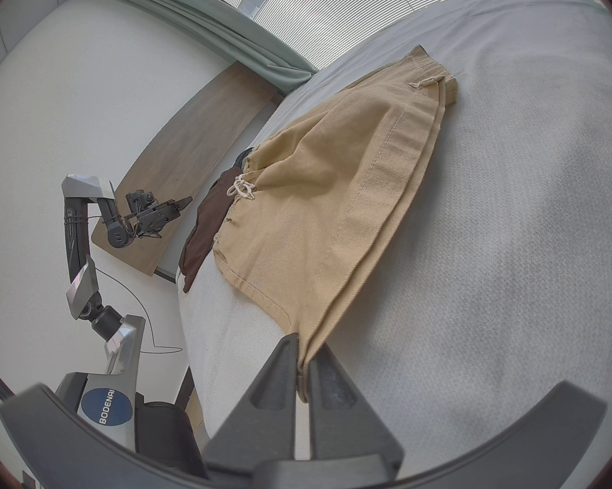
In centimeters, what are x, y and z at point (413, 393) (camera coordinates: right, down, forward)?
(5.0, 6.9, 6.7)

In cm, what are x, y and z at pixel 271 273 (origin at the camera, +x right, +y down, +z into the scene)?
(-3.6, 3.0, 19.5)

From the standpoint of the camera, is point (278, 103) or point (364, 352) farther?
point (278, 103)

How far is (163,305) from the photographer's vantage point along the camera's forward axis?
2.875 feet

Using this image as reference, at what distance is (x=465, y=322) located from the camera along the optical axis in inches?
2.63

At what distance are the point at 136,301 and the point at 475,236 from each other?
126.3 centimetres

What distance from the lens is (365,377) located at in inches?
3.44

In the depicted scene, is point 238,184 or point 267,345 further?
point 238,184

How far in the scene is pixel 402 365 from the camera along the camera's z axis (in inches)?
3.07

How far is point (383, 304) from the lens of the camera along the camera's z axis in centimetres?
10.1

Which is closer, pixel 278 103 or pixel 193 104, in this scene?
pixel 193 104

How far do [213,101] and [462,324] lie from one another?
141.4 cm

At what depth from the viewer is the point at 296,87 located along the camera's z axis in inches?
40.74

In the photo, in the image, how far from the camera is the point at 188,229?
0.917 metres

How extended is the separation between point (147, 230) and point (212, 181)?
713mm

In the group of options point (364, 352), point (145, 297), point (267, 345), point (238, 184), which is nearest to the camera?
point (364, 352)

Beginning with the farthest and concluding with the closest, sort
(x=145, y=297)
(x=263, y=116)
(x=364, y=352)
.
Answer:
(x=263, y=116) → (x=145, y=297) → (x=364, y=352)

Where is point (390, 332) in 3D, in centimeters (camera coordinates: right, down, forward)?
(4.4, 4.6, 9.1)

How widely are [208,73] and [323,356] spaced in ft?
5.204

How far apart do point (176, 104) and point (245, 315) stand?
1.308m

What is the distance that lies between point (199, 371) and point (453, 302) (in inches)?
12.42

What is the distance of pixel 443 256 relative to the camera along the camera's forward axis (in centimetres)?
8.7

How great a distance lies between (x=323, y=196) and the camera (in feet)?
0.629
